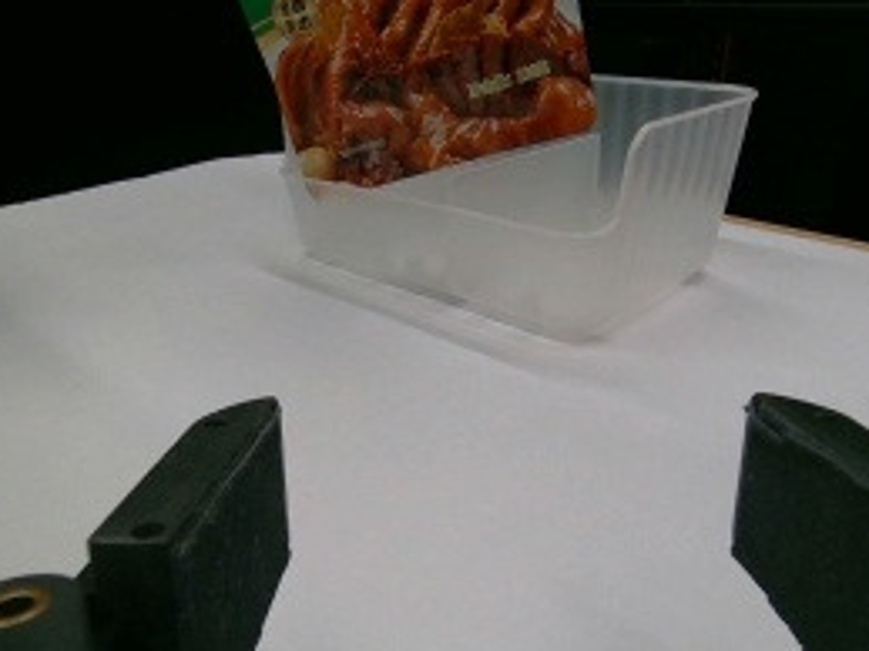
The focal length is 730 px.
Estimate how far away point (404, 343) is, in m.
0.337
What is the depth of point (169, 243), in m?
0.476
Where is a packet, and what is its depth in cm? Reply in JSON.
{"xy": [431, 78], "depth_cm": 37.8}
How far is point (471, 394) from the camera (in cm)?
29.7
